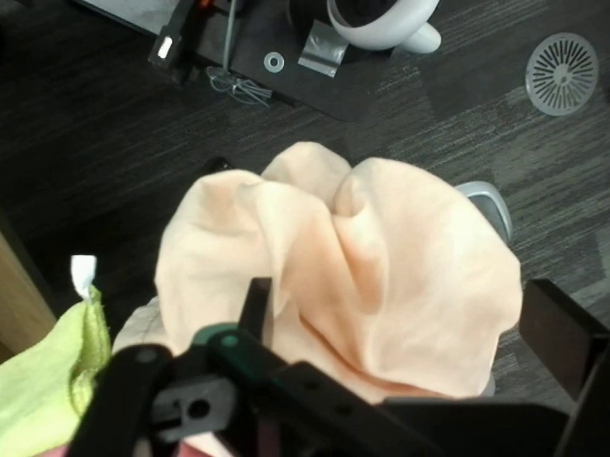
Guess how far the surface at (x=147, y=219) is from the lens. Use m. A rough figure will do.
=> ~1.29 meters
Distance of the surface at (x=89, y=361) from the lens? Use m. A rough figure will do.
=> ~0.28 meters
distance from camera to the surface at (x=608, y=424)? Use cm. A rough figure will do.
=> ~8 centimeters
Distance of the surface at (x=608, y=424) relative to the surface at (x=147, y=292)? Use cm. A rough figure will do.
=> ~135 centimeters
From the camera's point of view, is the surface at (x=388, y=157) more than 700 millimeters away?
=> yes
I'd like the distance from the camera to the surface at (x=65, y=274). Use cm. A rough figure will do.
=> ~129 centimeters
